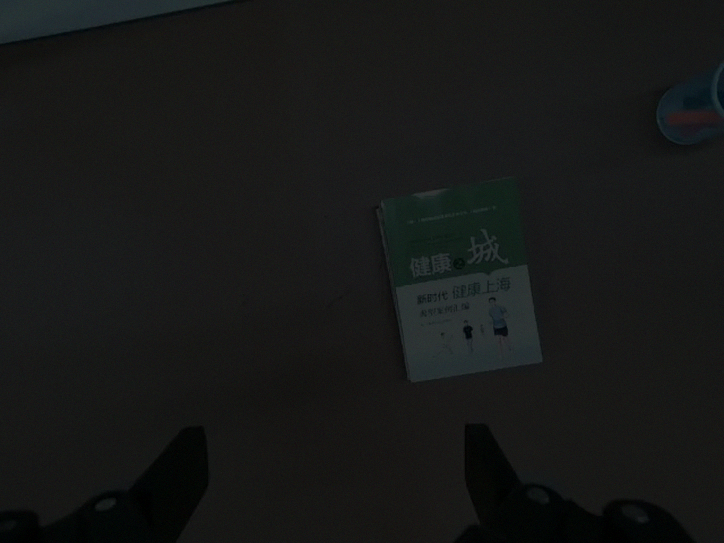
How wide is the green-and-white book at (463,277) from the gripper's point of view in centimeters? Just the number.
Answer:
17.6
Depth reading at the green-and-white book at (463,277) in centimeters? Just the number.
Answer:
56.1
